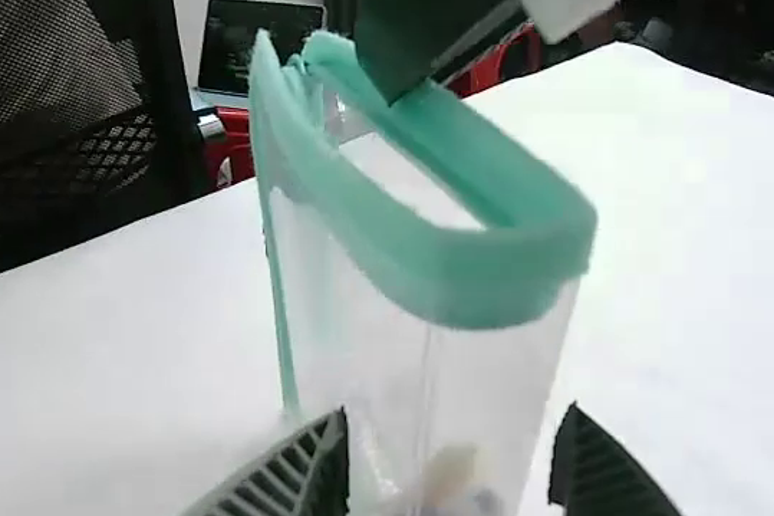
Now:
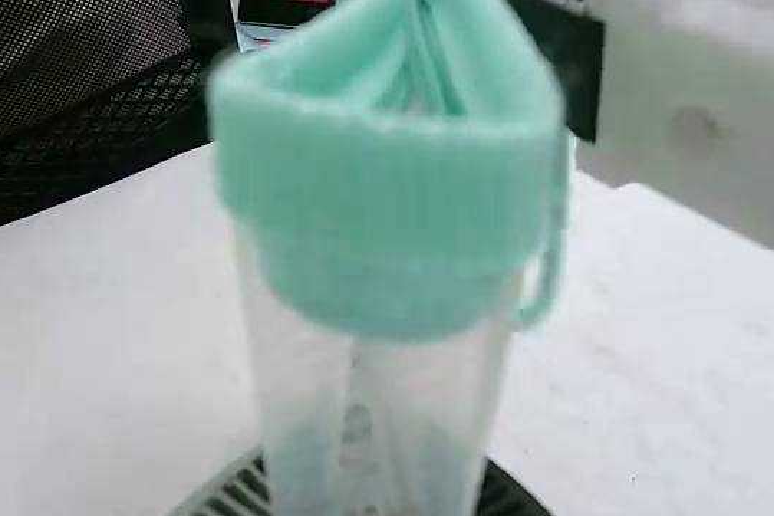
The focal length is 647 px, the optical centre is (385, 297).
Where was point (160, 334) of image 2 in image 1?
[145, 414]
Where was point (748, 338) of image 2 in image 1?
[680, 412]
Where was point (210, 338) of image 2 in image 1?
[192, 417]
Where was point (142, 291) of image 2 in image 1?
[130, 374]
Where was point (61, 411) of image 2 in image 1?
[50, 488]
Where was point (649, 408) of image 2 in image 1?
hidden
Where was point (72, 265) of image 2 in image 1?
[64, 350]
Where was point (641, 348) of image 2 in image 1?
hidden
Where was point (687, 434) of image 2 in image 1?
hidden
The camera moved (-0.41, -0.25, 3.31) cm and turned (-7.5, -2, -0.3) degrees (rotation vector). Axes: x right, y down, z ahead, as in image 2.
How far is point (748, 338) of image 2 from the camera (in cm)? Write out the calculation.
Same point in image 1: (680, 412)
Lens distortion: small
With the camera's turn undone = (680, 412) rotated by (7.5, 2, 0.3) degrees = (703, 329)
Shift in x = 703 - 748 = -45 px
Pixels from centre = 703 - 385 = 318 px
Depth = (focal length * move right - pixels from centre * move ahead) / shift = (647 * (-0.41) - 318 * 3.31) / (-45) = (-265.27 - 1052.58) / (-45) = -1317.85 / (-45) = 29.3 cm
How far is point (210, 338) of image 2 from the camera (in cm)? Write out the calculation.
Same point in image 1: (192, 417)
Lens distortion: small
With the camera's turn undone = (192, 417) rotated by (7.5, 2, 0.3) degrees = (219, 329)
Shift in x = 219 - 210 = 9 px, too small to triangulate
Depth ~ 30.2 cm
